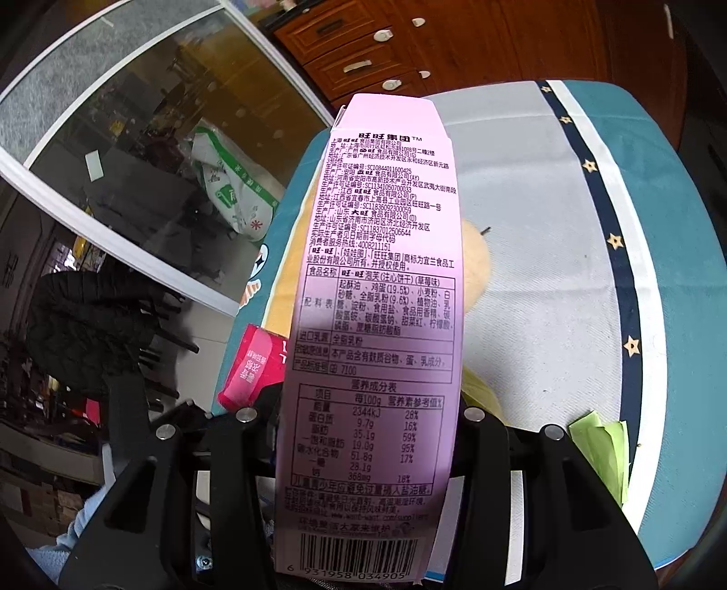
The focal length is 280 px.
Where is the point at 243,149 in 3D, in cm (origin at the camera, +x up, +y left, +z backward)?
(50.7, 41.3, -83.6)

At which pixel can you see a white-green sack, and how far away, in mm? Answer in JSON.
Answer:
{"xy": [227, 191], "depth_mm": 941}

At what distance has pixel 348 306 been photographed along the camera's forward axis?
3.11 inches

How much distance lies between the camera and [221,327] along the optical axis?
4.005 feet

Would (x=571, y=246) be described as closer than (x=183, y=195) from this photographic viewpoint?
Yes

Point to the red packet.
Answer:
[255,363]

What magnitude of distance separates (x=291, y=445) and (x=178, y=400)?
161.9cm

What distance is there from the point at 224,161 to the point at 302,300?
0.969 m

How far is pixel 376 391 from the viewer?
7.2cm

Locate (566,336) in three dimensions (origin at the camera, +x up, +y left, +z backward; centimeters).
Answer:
(-3.2, -14.9, -15.9)

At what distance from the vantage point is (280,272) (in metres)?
0.345

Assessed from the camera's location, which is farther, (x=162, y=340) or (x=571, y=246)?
(x=162, y=340)

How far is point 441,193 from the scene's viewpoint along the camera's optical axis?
0.291 feet

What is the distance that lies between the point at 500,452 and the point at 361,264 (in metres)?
0.068

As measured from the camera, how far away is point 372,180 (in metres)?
0.090

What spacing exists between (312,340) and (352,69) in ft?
3.928

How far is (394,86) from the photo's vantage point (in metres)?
0.906

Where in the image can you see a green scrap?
(600, 449)

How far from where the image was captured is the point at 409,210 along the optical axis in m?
0.087

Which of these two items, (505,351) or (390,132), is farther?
(505,351)

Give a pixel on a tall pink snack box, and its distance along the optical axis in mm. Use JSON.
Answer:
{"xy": [377, 318], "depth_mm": 78}
